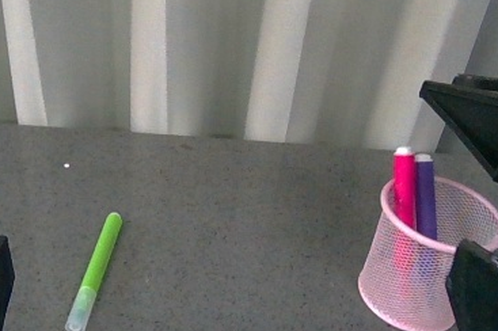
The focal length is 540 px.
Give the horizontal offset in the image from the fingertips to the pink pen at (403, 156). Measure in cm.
right 16.8
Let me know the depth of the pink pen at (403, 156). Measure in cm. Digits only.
41.8
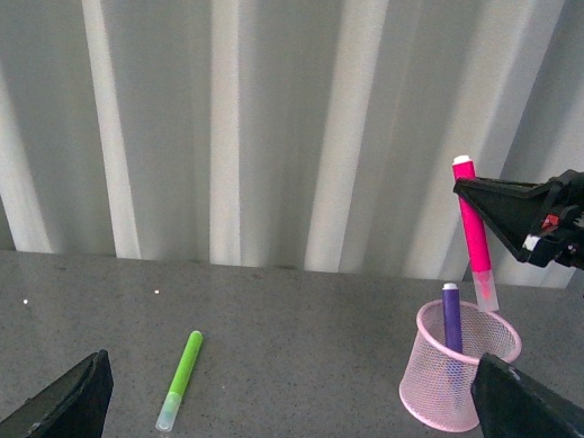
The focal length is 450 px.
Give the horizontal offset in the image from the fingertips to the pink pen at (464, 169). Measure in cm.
right 15.6
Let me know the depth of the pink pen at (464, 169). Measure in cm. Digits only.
33.9
